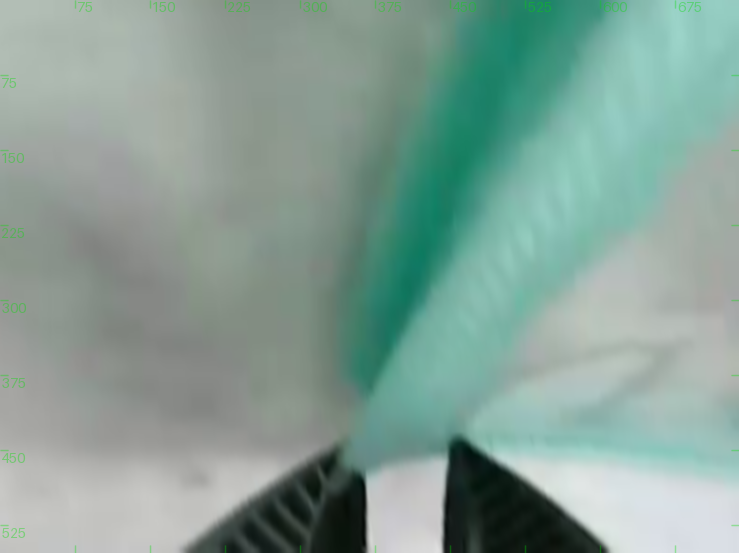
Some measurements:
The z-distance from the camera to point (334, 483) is 11.2 cm.
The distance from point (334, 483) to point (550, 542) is 3.0 cm.
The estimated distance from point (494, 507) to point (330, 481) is 2.2 cm.
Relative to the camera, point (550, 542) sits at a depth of 9.8 cm.
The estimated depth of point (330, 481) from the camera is 11.3 cm.
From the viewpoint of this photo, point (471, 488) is 11.1 cm away.
